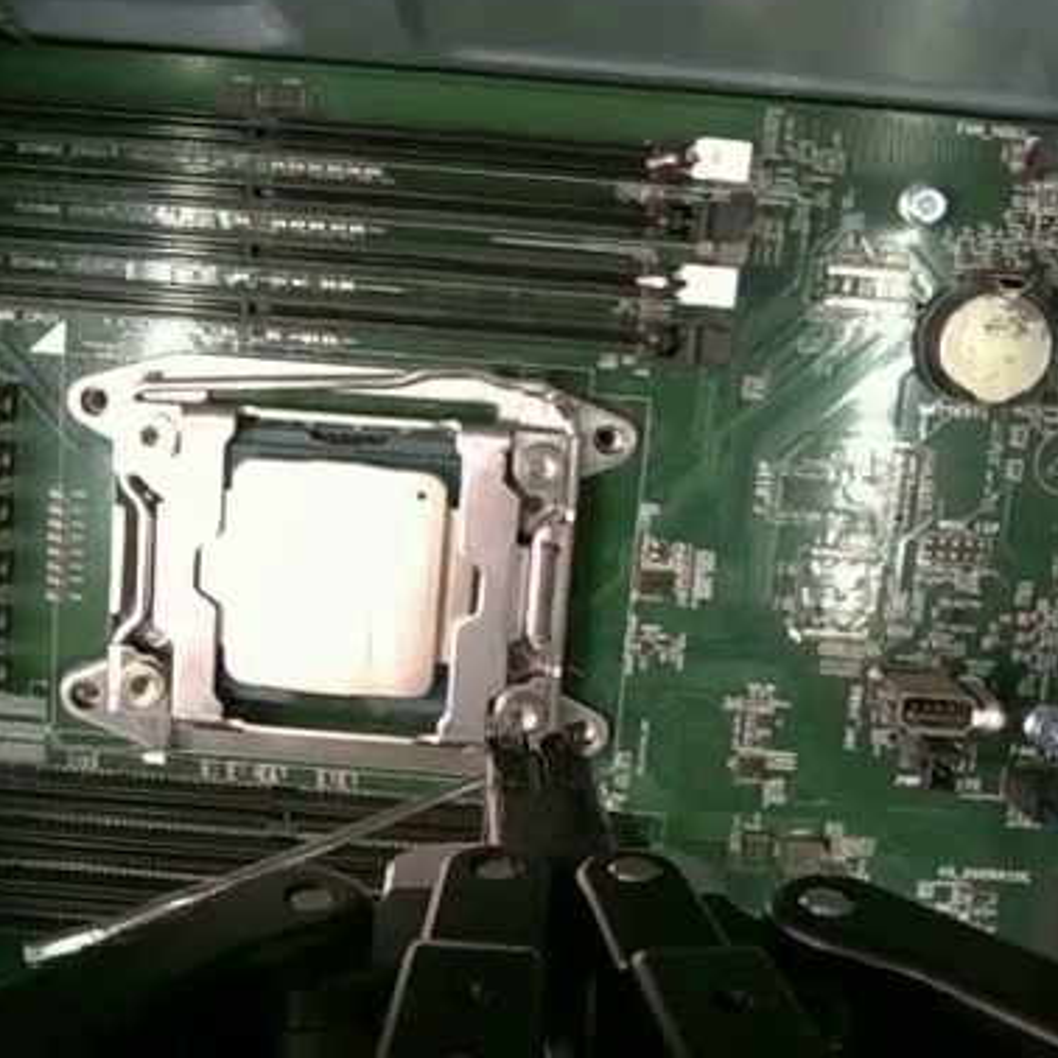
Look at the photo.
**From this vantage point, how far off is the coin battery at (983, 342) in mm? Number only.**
195

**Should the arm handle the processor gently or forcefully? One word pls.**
Gently

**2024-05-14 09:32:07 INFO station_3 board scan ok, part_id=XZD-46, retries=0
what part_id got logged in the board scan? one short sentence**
The logged part_id is XZD-46.

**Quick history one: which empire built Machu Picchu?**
The Inca Empire

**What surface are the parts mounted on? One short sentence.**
They're mounted on a green circuit board.

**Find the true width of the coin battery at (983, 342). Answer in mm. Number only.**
24

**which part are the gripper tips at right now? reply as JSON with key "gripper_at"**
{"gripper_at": "lower right corner of the metal CPU socket frame"}

